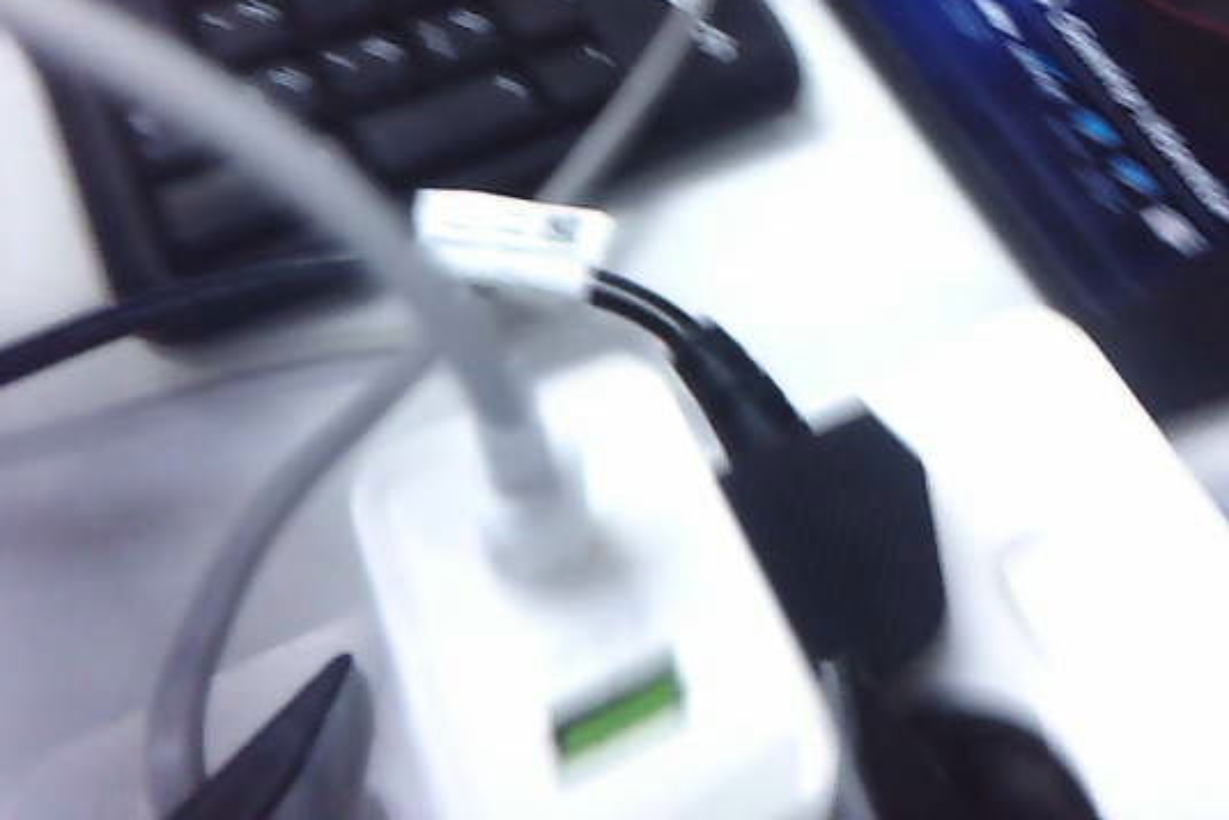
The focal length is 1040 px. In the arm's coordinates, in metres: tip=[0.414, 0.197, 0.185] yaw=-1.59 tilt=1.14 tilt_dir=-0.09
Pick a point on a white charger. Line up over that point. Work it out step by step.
White charger: at (621, 681)
Going straight down, the gripper lands at: (595, 671)
Error right in the picture: about 0.002 m
Error up in the picture: about -0.001 m
Picture right, in the arm's axes = (cos(yaw), sin(yaw)) = (cos(-1.59), sin(-1.59)) = (-0.019, -1.000)
Picture up, in the arm's axes = (-sin(yaw), cos(yaw)) = (1.000, -0.019)
Move = error right * picture right + error up * picture up = 0.002 * (-0.019, -1.000) + (-0.001) * (1.000, -0.019) = (-0.001, -0.002) m
Target = tip + move = (0.414, 0.197) + (-0.001, -0.002) = (0.413, 0.195) m
Distance to move = sqrt((-0.001)^2 + (-0.002)^2) = 0.002 m
Lined up already (within 0.02 m)? 0.002 < 0.02, so yes
